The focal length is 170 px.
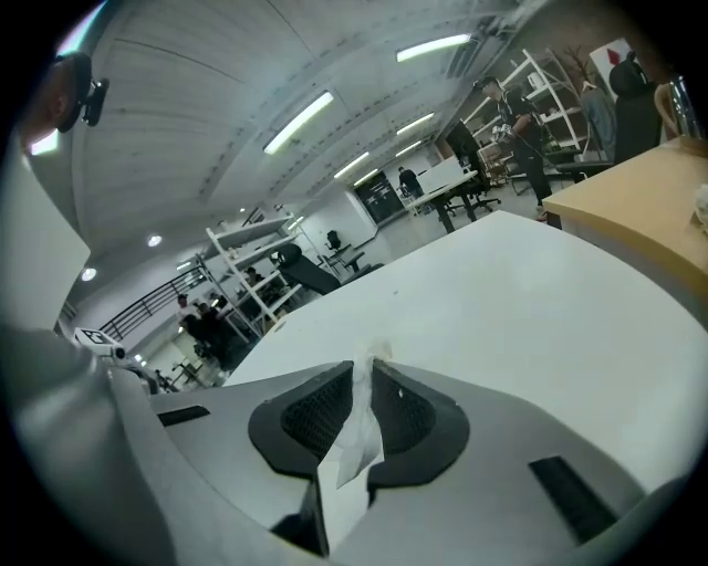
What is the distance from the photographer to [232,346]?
279.3cm

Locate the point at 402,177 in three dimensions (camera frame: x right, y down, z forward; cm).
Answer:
(118.9, -313.7, 447.9)

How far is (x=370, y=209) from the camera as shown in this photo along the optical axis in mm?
6218

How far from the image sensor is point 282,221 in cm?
312.0

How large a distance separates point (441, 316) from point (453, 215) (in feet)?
12.616

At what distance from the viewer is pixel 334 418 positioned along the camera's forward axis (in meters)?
0.079

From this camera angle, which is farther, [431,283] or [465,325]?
[431,283]

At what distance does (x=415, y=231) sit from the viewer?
390.3cm

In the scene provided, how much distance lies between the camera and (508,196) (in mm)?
2158

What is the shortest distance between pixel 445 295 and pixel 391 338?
88 mm

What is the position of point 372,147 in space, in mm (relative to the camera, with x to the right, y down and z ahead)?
(300, -4130, 4327)

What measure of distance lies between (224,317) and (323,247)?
14.600 feet

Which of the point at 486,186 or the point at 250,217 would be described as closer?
the point at 486,186

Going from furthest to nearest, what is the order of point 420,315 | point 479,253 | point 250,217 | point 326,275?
1. point 250,217
2. point 326,275
3. point 479,253
4. point 420,315

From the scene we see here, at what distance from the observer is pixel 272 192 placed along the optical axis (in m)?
3.609

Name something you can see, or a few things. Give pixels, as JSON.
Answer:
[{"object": "tissue", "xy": [354, 426]}]

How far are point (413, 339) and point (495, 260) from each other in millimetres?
155

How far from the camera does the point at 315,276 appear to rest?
1327mm
